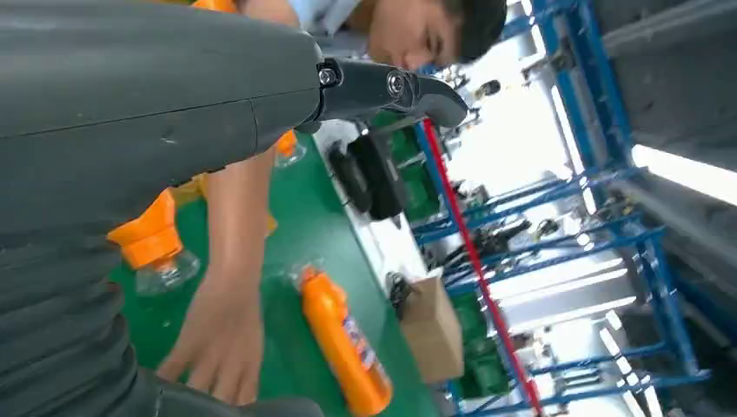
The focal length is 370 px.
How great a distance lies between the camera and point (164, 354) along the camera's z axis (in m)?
0.379

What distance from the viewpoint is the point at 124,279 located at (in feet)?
1.208

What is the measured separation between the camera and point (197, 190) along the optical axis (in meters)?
0.510
